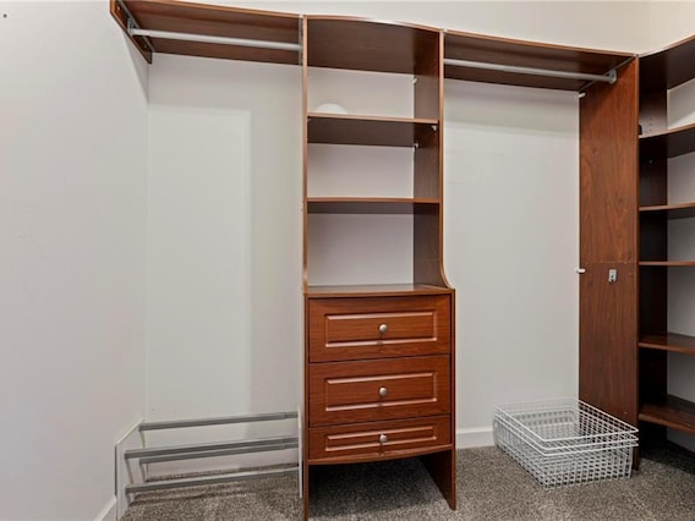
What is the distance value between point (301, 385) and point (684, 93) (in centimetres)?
240

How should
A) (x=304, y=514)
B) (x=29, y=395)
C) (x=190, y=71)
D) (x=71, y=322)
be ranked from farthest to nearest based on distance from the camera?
(x=190, y=71)
(x=304, y=514)
(x=71, y=322)
(x=29, y=395)

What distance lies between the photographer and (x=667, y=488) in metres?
1.67

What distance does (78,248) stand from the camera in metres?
1.28

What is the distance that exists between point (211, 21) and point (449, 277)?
5.25ft

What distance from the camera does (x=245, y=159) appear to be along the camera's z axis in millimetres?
1912

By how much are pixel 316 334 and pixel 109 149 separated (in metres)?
1.03

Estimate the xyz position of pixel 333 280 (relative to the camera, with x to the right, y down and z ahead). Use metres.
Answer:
(-0.07, 0.10, 1.96)

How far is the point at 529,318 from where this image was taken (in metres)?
2.16

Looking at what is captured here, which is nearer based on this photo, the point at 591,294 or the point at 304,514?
the point at 304,514

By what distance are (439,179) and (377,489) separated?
1359 mm

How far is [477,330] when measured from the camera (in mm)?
2102

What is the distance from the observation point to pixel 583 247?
215 centimetres

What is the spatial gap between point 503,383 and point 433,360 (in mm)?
801

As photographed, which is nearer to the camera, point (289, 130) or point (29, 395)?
point (29, 395)

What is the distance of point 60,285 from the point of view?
119cm

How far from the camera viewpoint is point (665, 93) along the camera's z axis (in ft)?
6.72

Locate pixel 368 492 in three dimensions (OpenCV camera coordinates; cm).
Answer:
(9, 99, 169)

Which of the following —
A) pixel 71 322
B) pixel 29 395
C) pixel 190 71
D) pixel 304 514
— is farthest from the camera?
pixel 190 71

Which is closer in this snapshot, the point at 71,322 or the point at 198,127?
the point at 71,322

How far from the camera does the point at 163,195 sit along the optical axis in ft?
6.10

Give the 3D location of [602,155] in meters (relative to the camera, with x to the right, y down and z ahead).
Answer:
(1.33, -0.54, 2.01)

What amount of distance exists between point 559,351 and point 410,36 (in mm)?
1806
